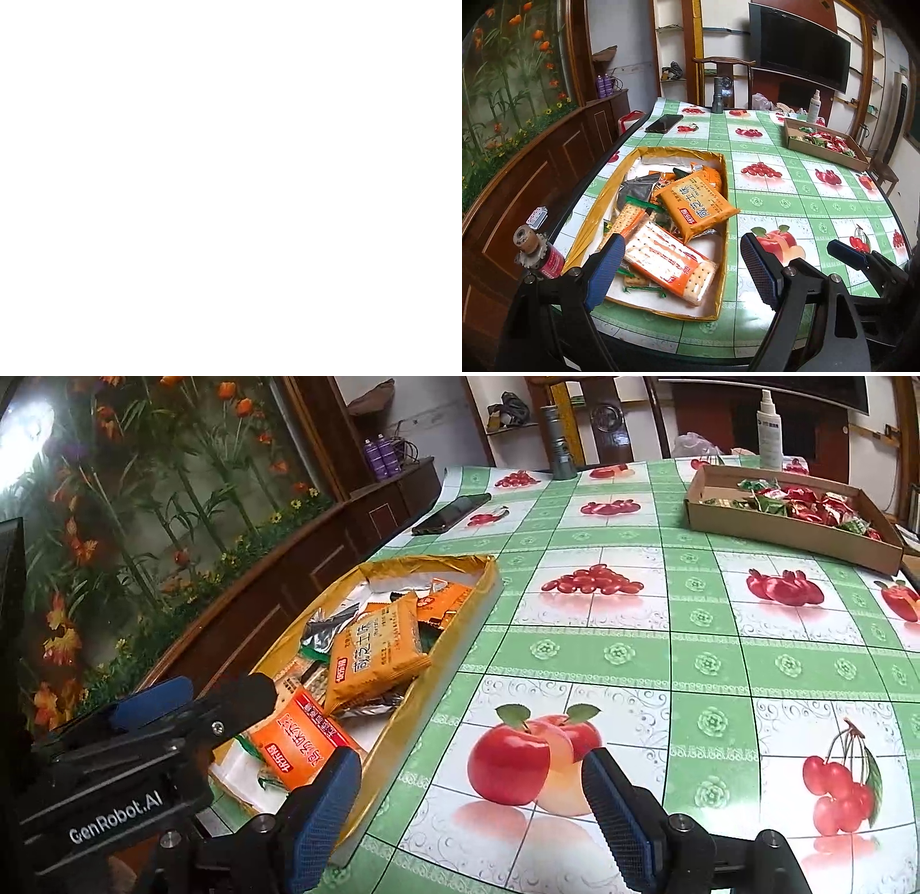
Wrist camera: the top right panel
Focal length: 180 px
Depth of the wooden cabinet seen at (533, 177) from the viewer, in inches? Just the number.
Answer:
29.1
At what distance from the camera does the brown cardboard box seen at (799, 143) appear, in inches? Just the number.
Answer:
16.1
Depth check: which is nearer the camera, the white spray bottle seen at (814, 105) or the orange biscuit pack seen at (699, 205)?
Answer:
orange biscuit pack
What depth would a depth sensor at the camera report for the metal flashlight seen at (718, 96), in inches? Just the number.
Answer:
24.7
